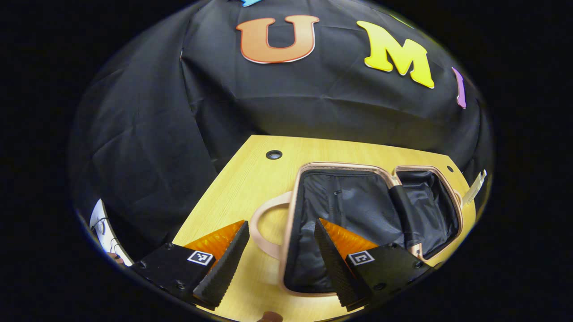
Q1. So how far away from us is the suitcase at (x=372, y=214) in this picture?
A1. about 20.3 centimetres

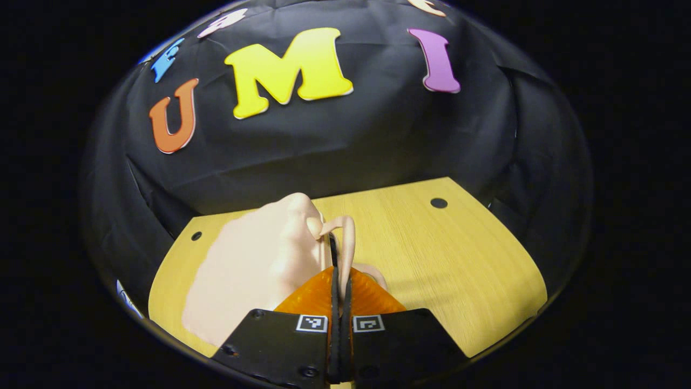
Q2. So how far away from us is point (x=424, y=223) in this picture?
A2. about 40.0 centimetres

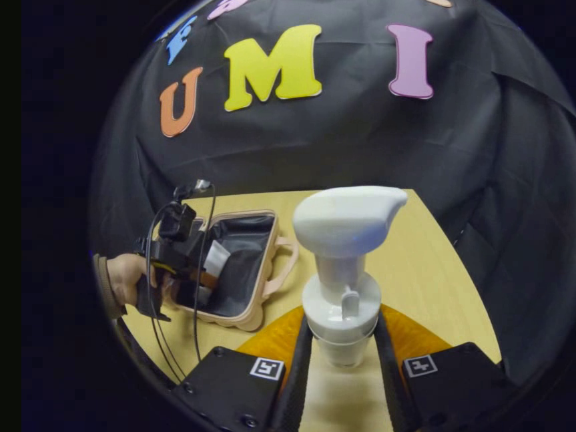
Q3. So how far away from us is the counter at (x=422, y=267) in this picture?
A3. about 43.0 centimetres

